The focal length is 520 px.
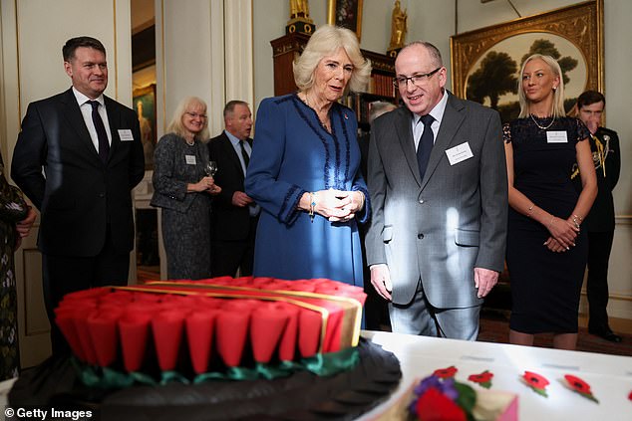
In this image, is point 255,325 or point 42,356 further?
point 42,356

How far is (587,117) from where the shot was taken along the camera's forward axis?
4055 mm

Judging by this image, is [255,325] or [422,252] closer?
[255,325]

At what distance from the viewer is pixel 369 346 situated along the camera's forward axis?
973 mm

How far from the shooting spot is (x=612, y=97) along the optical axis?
5.04 metres

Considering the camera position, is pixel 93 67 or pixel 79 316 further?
pixel 93 67

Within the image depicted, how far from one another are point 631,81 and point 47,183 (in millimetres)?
4988

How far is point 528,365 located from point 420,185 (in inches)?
37.7

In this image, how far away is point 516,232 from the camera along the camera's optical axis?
8.64ft

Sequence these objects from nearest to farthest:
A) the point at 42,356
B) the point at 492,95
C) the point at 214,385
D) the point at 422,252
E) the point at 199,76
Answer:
the point at 214,385 < the point at 422,252 < the point at 42,356 < the point at 199,76 < the point at 492,95

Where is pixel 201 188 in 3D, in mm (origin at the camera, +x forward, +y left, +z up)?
(3521, 768, 148)

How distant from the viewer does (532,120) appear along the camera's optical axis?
2605mm

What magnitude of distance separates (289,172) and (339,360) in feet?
3.89

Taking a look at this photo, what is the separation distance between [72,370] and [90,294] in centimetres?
16

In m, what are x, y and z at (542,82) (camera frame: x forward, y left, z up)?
(2.54, -1.10, 0.63)

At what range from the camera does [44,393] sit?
0.76 metres

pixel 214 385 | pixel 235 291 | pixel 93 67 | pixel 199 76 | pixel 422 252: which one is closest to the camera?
pixel 214 385

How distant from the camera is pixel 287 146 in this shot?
1941mm

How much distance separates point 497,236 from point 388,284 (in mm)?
423

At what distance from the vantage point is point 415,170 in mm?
1902

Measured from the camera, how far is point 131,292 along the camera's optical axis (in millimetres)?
1005

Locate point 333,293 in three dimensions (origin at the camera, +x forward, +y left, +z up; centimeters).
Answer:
(96, -3, -15)

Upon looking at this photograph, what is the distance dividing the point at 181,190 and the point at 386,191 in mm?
1921
